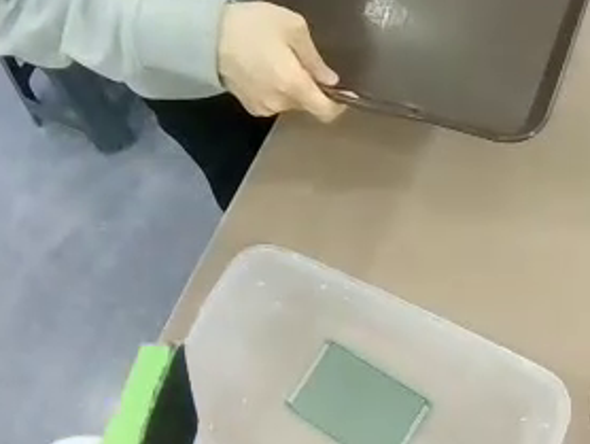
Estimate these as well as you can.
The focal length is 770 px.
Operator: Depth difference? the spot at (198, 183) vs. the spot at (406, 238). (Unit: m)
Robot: 1.027
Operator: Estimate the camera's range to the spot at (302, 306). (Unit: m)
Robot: 0.771
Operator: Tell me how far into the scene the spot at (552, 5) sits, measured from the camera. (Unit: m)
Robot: 0.624
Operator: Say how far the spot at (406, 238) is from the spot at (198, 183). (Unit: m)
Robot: 1.088
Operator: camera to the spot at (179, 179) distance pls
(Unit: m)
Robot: 1.821
